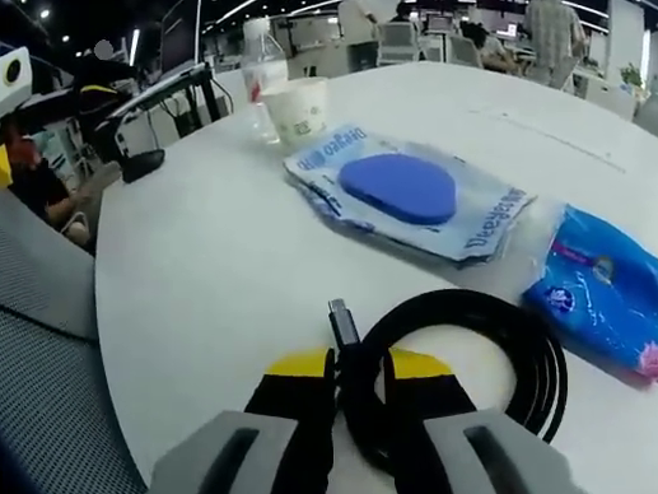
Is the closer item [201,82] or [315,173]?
[315,173]

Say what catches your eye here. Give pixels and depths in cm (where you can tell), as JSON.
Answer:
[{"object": "coiled black cable", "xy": [469, 353]}, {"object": "white round table", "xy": [201, 278], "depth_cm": 19.1}, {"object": "small blue packet", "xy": [609, 290]}, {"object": "grey mesh chair", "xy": [22, 353]}, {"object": "plastic bottle", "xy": [261, 77], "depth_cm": 27.8}, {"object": "paper cup", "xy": [298, 110], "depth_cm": 25.7}]

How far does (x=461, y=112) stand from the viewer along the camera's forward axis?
355 mm

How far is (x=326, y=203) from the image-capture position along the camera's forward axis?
0.714 ft

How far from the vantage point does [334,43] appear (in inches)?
144.77

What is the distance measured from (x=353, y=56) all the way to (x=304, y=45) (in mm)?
2087

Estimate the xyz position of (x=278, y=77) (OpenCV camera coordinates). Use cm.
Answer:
(-7.0, -21.2, 28.8)

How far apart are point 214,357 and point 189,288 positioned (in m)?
0.066

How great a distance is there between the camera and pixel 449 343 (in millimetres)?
124

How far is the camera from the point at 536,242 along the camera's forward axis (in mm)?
156

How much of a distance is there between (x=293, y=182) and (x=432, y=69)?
2.421 feet

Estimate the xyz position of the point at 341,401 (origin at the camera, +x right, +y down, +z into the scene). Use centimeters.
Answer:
(0.4, 7.1, 10.9)

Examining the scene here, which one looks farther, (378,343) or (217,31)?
(217,31)

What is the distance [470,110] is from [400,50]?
2687mm

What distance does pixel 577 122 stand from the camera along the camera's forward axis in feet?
1.028

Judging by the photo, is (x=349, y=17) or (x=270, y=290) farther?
(x=349, y=17)

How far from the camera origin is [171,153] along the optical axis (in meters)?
0.442

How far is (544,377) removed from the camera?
89mm
